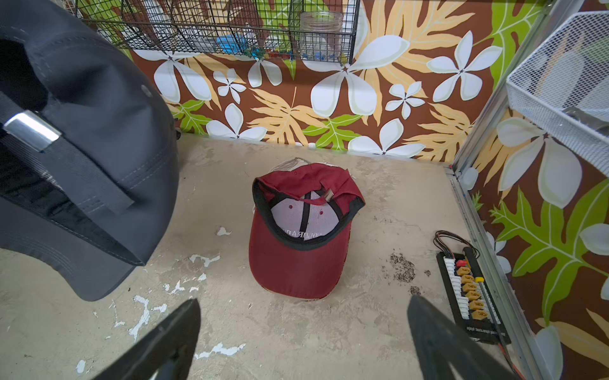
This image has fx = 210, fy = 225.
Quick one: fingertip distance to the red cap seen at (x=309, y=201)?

336 millimeters

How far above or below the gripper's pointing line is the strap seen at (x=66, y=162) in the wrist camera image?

up 33 millimeters

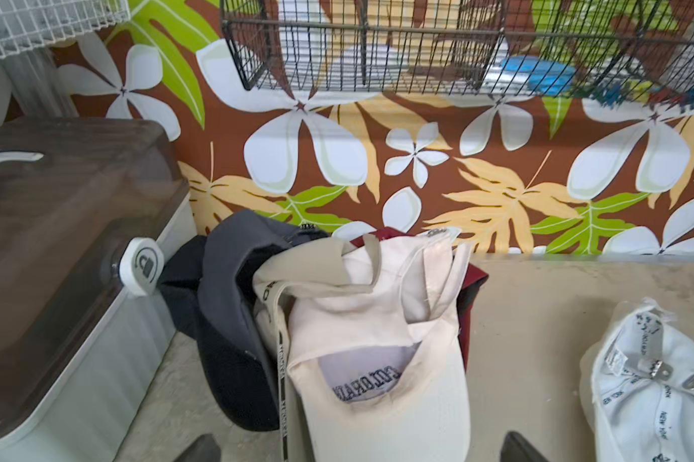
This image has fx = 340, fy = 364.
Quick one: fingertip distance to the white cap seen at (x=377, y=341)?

201 millimeters

